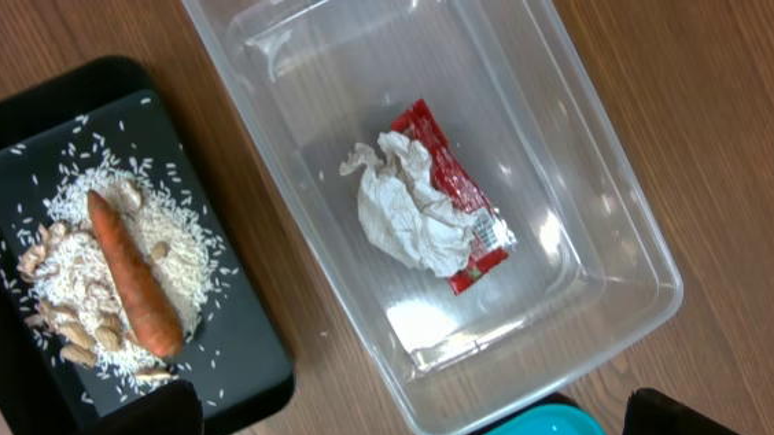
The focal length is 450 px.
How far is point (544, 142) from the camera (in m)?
0.354
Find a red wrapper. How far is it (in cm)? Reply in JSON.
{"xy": [449, 170], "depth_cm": 29.5}
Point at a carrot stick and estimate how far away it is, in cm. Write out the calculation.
Position in the image: (131, 287)
Edge pixels: (107, 200), (168, 357)
Span in the image = sqrt((168 - 107)^2 + (357 - 200)^2) = 168 px
True span ≈ 12.2 cm
Depth = focal length * true span / span in the image = 450 * 12.2 / 168 = 32.7 cm
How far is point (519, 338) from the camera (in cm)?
36.7
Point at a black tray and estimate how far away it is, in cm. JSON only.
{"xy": [235, 342], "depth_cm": 34.6}
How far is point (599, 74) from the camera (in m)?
0.370
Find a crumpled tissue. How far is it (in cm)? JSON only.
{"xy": [406, 206], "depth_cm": 29.1}
